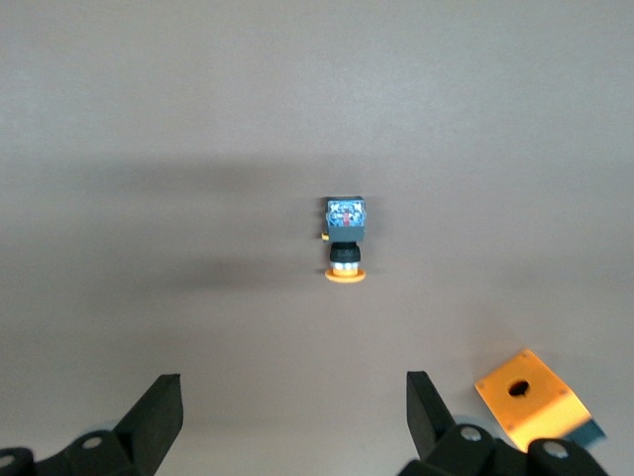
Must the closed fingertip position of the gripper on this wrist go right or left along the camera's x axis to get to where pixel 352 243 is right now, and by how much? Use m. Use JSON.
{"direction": "right", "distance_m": 0.041}

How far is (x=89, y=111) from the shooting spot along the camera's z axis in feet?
1.11

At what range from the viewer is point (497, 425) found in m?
0.43

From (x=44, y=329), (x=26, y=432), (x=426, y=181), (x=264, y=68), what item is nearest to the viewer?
(x=264, y=68)

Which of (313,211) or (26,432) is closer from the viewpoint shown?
(313,211)

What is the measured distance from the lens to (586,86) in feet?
1.12

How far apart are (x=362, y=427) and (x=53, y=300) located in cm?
35.3

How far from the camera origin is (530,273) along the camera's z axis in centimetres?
38.7

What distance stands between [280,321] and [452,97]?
0.886 feet

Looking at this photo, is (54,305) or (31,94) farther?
(54,305)

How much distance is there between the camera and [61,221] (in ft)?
1.19

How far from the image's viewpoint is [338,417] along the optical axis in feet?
1.40

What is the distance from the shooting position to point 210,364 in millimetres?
405

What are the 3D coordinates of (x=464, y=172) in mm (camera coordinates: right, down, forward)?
(136, -64, 360)

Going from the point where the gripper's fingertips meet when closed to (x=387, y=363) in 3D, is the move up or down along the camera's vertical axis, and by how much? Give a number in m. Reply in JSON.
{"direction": "down", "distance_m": 0.073}

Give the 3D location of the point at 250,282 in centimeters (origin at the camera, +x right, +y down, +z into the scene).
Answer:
(-6.9, 4.2, 38.3)

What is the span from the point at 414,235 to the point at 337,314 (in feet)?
0.37

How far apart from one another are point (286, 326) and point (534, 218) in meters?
0.27

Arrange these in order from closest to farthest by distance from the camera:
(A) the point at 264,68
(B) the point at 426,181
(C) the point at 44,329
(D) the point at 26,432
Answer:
1. (A) the point at 264,68
2. (B) the point at 426,181
3. (C) the point at 44,329
4. (D) the point at 26,432

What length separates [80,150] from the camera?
13.63 inches

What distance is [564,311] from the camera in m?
0.40

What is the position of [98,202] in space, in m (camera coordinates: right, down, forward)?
(-0.208, -0.035, 0.359)

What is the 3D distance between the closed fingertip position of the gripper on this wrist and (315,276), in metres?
0.22

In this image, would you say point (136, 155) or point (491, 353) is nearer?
point (136, 155)

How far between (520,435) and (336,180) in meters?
0.29

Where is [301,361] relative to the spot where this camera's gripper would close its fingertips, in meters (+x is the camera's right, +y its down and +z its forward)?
(-0.008, 0.070, 0.243)

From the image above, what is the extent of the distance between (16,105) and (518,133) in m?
0.45
